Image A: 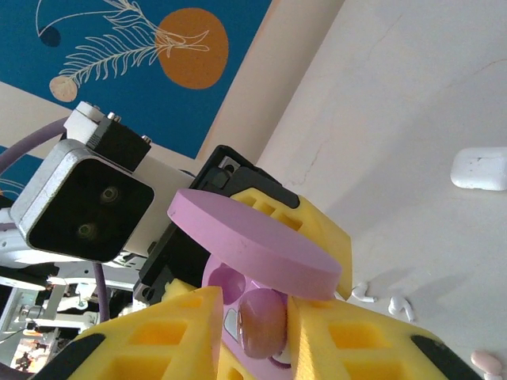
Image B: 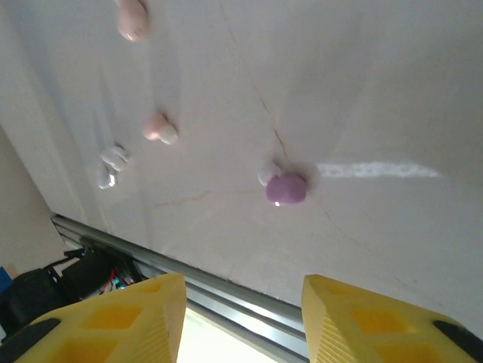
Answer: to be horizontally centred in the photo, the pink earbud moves right.
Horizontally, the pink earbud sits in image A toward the right.
